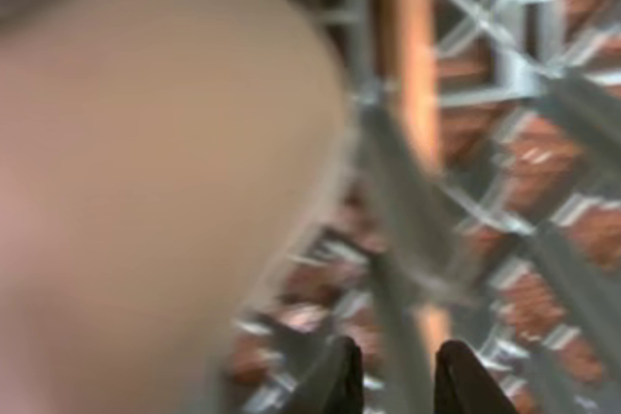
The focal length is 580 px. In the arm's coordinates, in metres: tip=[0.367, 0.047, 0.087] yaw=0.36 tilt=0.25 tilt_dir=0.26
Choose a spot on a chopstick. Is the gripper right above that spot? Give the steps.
Chopstick: at (416, 57)
Going straight down, the gripper lands at: (331, 172)
Offset right in the image ≈ 0.021 m
Offset up in the image ≈ 0.034 m
Image right, in the arm's axes = (cos(yaw), sin(yaw)) = (cos(0.36), sin(0.36)) = (0.936, 0.352)
Image up, in the arm's axes = (-sin(yaw), cos(yaw)) = (-0.352, 0.936)
Move = offset right × image right + offset up × image up = 0.021 × (0.936, 0.352) + 0.034 × (-0.352, 0.936) = (0.008, 0.039) m
New position = tip + move = (0.367, 0.047) + (0.008, 0.039) = (0.375, 0.086) m
Length of the move = √(0.008² + 0.039²) = 0.040 m
Lined up (within 0.02 m)? 0.040 ≥ 0.02, so no
